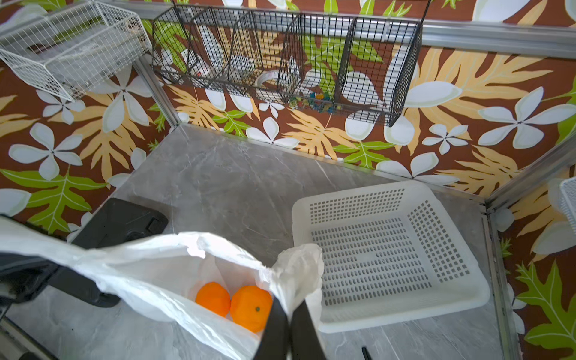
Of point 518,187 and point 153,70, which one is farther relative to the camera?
point 153,70

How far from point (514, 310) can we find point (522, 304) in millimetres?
29

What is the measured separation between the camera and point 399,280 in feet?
1.59

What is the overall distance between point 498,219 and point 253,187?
29.03 inches

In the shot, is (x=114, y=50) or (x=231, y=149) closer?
(x=114, y=50)

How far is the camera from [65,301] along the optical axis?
0.52 meters

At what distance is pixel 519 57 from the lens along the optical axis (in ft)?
1.19

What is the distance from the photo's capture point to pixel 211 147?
79.1cm

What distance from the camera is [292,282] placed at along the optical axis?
0.09m

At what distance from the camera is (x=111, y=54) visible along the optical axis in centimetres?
51.0

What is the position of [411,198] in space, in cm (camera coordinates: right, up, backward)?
(32.8, -4.7, -53.3)

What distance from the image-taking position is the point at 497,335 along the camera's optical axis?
422 millimetres

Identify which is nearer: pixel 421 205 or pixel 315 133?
pixel 421 205

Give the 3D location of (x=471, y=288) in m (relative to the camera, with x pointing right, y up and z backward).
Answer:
(0.360, -0.199, -0.393)

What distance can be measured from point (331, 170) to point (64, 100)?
2.662ft

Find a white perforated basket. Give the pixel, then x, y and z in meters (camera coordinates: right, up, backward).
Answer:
(389,248), at (0.268, -0.168, -0.525)

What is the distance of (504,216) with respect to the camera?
22.43 inches

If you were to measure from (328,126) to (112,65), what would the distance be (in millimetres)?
603
